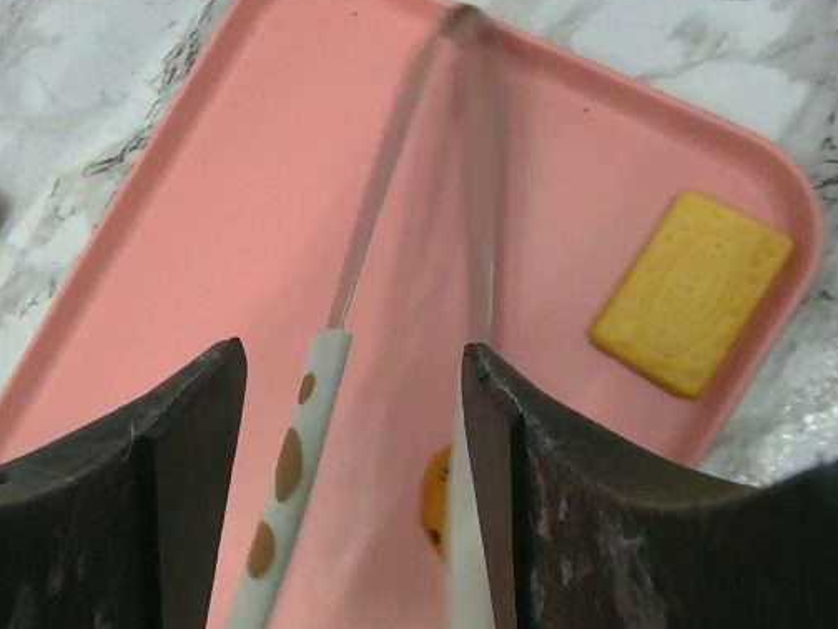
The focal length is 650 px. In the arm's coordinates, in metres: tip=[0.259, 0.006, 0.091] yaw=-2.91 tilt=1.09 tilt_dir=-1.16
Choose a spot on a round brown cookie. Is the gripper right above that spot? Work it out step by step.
Round brown cookie: pixel (434, 483)
Spot straight below the gripper: (433, 374)
Error right in the picture ≈ -0.001 m
Error up in the picture ≈ -0.036 m
Picture right, in the arm's axes = (cos(yaw), sin(yaw)) = (cos(-2.91), sin(-2.91)) = (-0.973, -0.230)
Picture up, in the arm's axes = (-sin(yaw), cos(yaw)) = (0.230, -0.973)
Move = error right × picture right + error up × picture up = -0.001 × (-0.973, -0.230) + (-0.036) × (0.230, -0.973) = (-0.007, 0.035) m
Target = tip + move = (0.259, 0.006) + (-0.007, 0.035) = (0.252, 0.041) m
Distance to move = √((-0.007)² + 0.035²) = 0.036 m
Lined up (within 0.02 m)? 0.036 ≥ 0.02, so no
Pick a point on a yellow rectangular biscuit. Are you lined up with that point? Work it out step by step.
Yellow rectangular biscuit: pixel (675, 316)
Spot straight below the gripper: (433, 374)
Error right in the picture ≈ 0.076 m
Error up in the picture ≈ 0.014 m
Picture right, in the arm's axes = (cos(yaw), sin(yaw)) = (cos(-2.91), sin(-2.91)) = (-0.973, -0.230)
Picture up, in the arm's axes = (-sin(yaw), cos(yaw)) = (0.230, -0.973)
Move = error right × picture right + error up × picture up = 0.076 × (-0.973, -0.230) + 0.014 × (0.230, -0.973) = (-0.071, -0.031) m
Target = tip + move = (0.259, 0.006) + (-0.071, -0.031) = (0.188, -0.025) m
Distance to move = √((-0.071)² + (-0.031)²) = 0.077 m
Lined up (within 0.02 m)? 0.077 ≥ 0.02, so no
